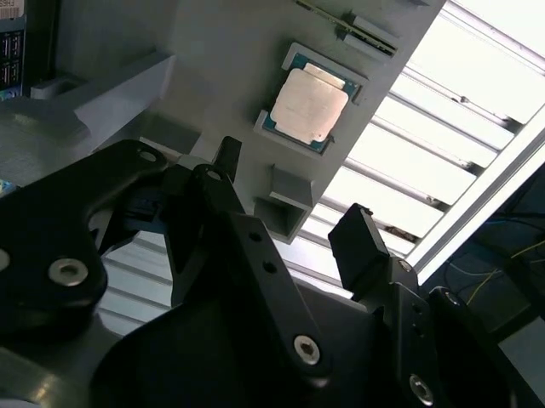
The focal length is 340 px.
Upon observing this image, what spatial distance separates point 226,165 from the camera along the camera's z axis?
0.404ft

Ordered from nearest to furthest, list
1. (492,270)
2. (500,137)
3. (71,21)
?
(71,21) → (500,137) → (492,270)

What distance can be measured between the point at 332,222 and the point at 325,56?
0.14 metres

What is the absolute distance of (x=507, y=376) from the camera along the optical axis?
8.3 centimetres

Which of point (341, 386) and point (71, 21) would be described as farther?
point (71, 21)

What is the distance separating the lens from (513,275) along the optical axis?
1311mm

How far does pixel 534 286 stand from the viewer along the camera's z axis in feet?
4.22

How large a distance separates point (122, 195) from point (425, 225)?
274mm

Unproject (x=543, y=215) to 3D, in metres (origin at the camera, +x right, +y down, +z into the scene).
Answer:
(0.938, 0.045, 1.147)

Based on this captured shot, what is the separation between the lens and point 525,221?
1215 millimetres

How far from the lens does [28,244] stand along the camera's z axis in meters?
0.06

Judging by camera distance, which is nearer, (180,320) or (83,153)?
(180,320)

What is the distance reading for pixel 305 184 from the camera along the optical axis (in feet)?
0.87

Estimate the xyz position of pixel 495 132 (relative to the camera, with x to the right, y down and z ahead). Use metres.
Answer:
(0.168, -0.053, 0.251)

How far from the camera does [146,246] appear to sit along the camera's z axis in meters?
0.33

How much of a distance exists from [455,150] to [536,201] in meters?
1.20

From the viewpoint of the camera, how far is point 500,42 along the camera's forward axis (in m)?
0.22

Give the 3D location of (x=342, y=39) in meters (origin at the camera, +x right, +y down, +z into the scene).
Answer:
(0.043, -0.097, 0.199)

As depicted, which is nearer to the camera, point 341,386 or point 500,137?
point 341,386

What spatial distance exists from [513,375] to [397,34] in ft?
0.65

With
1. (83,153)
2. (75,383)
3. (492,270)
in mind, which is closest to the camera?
(75,383)

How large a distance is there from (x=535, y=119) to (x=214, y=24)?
0.778ft

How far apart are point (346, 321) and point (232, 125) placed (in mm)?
193
